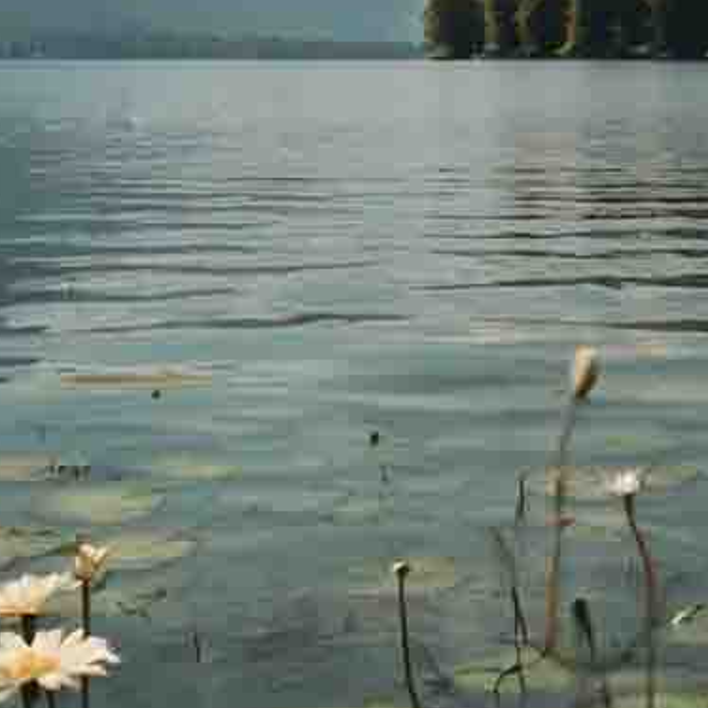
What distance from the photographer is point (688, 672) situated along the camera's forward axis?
7.07 m

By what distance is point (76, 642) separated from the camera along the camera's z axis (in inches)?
147

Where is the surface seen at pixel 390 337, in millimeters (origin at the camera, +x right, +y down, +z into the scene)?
(392, -171, 16950)

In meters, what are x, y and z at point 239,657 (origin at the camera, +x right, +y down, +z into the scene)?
(-0.53, 1.40, 7.35)

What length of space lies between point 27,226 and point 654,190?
42.7 feet

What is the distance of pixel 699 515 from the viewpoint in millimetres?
9681

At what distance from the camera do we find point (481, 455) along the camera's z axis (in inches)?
453

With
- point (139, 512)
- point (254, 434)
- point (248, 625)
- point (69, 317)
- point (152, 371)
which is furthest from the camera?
point (69, 317)

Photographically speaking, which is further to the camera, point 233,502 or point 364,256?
point 364,256

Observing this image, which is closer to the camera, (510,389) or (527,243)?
(510,389)

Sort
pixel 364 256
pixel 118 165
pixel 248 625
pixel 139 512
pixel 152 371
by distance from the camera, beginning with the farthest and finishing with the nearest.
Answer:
pixel 118 165 > pixel 364 256 > pixel 152 371 > pixel 139 512 > pixel 248 625

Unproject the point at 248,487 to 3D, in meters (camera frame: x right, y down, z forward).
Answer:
(-0.70, 0.88, 10.60)

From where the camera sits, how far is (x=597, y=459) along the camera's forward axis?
1139 centimetres

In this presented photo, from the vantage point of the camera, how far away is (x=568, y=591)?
8329mm

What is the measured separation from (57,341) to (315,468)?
6476mm

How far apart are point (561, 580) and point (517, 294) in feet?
38.4

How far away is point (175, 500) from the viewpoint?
1029cm

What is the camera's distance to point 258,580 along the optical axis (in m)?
8.54

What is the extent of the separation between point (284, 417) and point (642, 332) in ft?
17.7

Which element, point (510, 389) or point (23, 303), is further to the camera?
point (23, 303)

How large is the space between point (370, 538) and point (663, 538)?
1695 millimetres

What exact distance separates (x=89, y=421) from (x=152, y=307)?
6480mm

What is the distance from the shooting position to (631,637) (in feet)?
24.8
